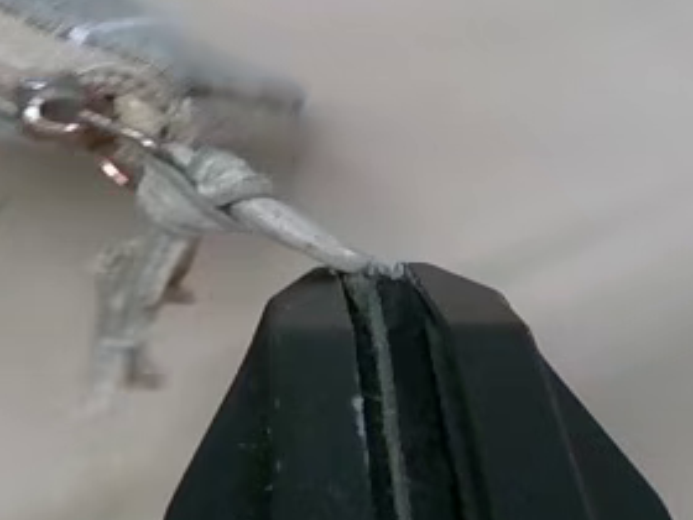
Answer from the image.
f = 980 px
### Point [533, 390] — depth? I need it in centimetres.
around 7.0 cm

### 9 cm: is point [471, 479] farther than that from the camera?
nope

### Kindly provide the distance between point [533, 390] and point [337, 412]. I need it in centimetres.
around 1.4 cm

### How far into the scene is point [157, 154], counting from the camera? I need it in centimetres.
around 10.9 cm

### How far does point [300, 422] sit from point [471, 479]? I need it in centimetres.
around 1.2 cm

